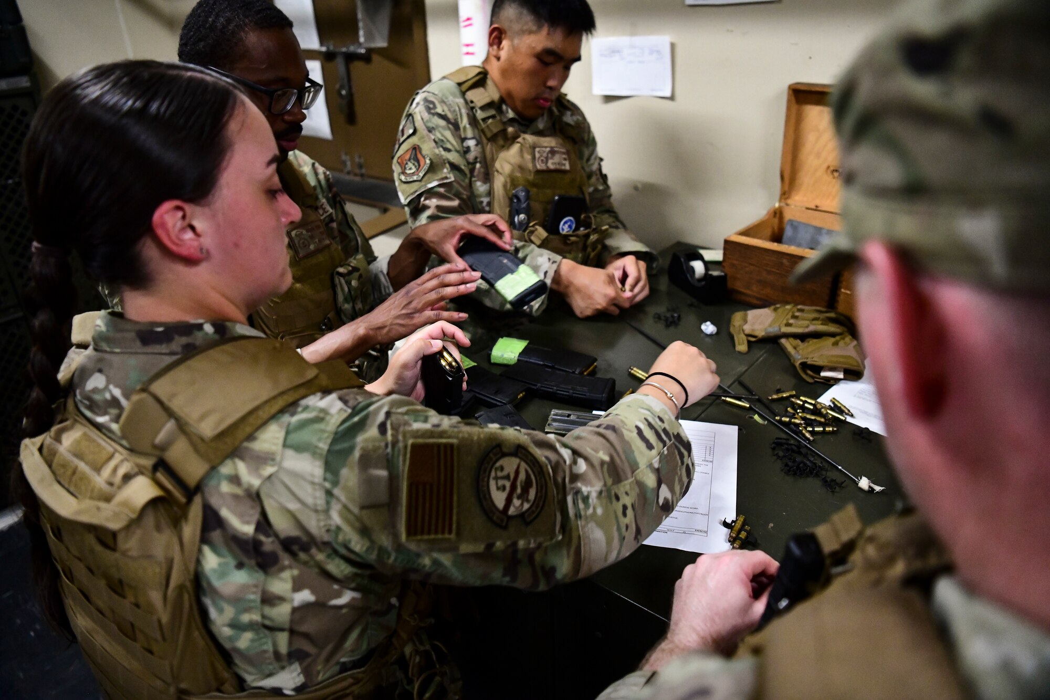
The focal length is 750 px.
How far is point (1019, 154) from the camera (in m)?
0.308
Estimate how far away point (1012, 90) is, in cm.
30.6
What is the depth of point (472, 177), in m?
1.379
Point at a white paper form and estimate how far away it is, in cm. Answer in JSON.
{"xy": [704, 493], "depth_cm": 83.9}
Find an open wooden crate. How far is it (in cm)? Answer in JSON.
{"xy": [798, 203], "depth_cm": 144.8}
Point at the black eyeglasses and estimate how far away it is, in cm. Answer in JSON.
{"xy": [281, 94], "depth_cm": 104.2}
